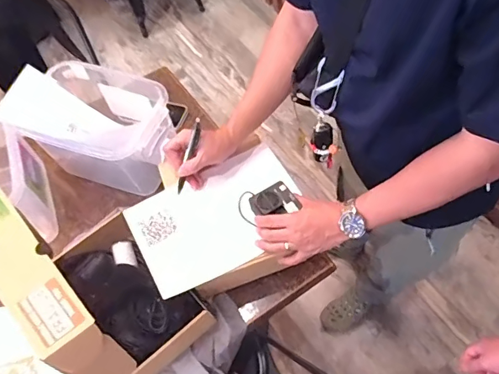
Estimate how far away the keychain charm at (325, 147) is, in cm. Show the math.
Edges: (326, 121), (326, 167)
Actual size ≈ 7.7 cm
Size in the image = 167 - 121 = 46 px
Focal length ≈ 430 px
Distance from the camera = focal length × actual size / size in the image = 430 × 7.7 / 46 = 72.0 cm
